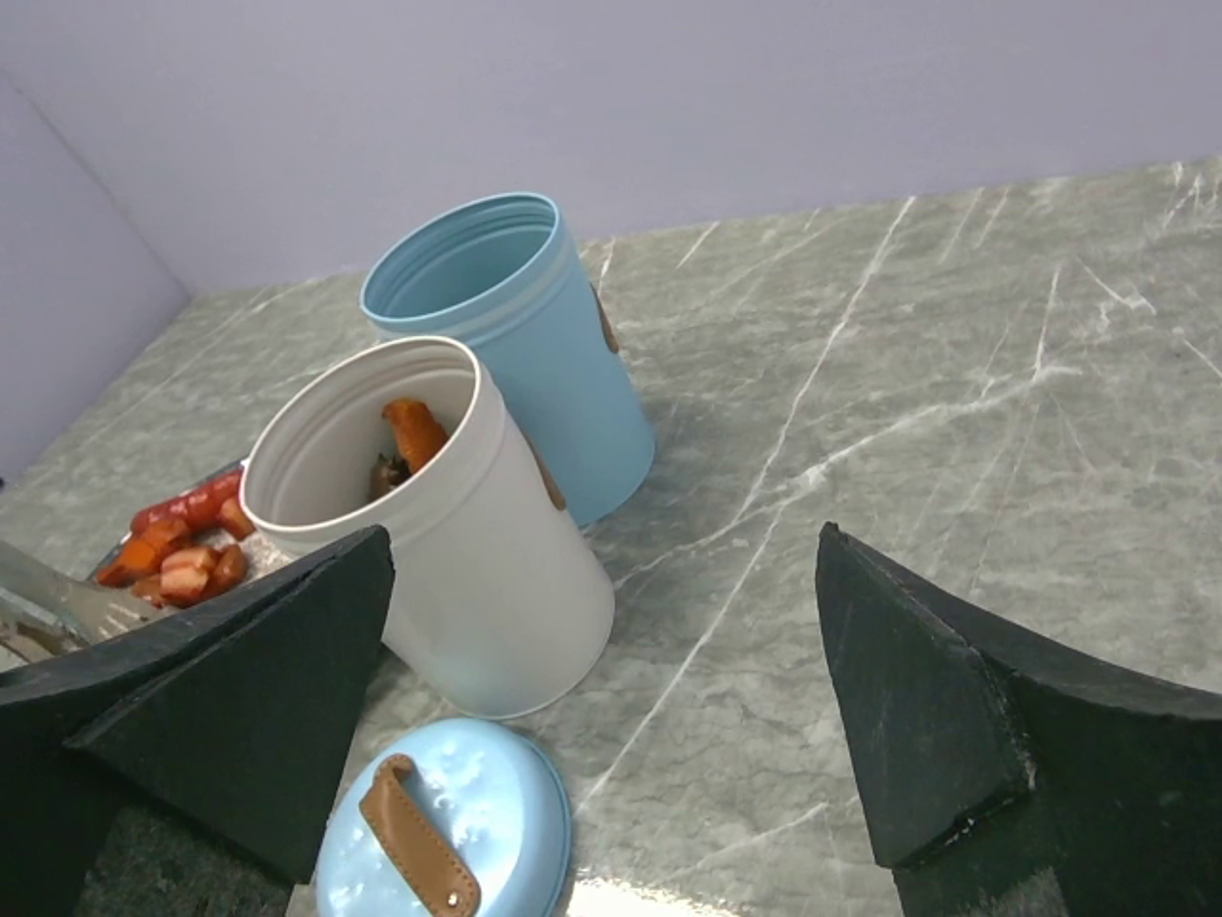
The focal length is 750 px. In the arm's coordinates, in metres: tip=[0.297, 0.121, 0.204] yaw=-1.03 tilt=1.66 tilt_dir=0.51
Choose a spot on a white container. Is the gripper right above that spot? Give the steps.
White container: pixel (503, 602)
Going straight down, the gripper lands at: (787, 860)
Gap right in the image ≈ -0.092 m
Gap up in the image ≈ 0.084 m
Image right, in the arm's axes = (cos(yaw), sin(yaw)) = (cos(-1.03), sin(-1.03)) = (0.515, -0.857)
Image up, in the arm's axes = (-sin(yaw), cos(yaw)) = (0.857, 0.515)
Move = gap right · image right + gap up · image up = -0.092 · (0.515, -0.857) + 0.084 · (0.857, 0.515) = (0.025, 0.122) m
Goal = tip + move = (0.297, 0.121) + (0.025, 0.122) = (0.322, 0.243) m
Length of the move = √(0.025² + 0.122²) = 0.125 m
Lined up (within 0.02 m)? 0.125 ≥ 0.02, so no
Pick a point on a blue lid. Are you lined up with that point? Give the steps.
Blue lid: pixel (485, 788)
Going straight down, the gripper lands at: (787, 860)
Gap right in the image ≈ -0.115 m
Gap up in the image ≈ 0.030 m
Image right, in the arm's axes = (cos(yaw), sin(yaw)) = (cos(-1.03), sin(-1.03)) = (0.515, -0.857)
Image up, in the arm's axes = (-sin(yaw), cos(yaw)) = (0.857, 0.515)
Move = gap right · image right + gap up · image up = -0.115 · (0.515, -0.857) + 0.030 · (0.857, 0.515) = (-0.034, 0.114) m
Goal = tip + move = (0.297, 0.121) + (-0.034, 0.114) = (0.263, 0.235) m
Length of the move = √((-0.034)² + 0.114²) = 0.119 m
Lined up (within 0.02 m)? 0.119 ≥ 0.02, so no
